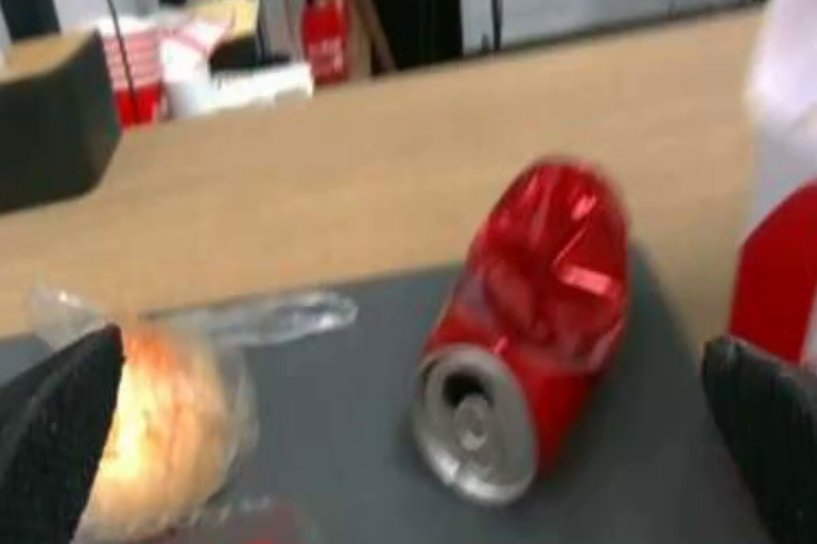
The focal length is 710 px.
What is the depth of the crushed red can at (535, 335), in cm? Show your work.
Actual span ≈ 6.5 cm
Opposite edges: (450, 296), (604, 367)
Span in the image = √((604 − 450)² + (367 − 296)²) = 170 px
Distance = focal length × actual span / span in the image = 710 × 6.5 / 170 = 27.1 cm
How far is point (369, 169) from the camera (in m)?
0.502
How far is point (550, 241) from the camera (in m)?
0.320
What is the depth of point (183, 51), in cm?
105.1
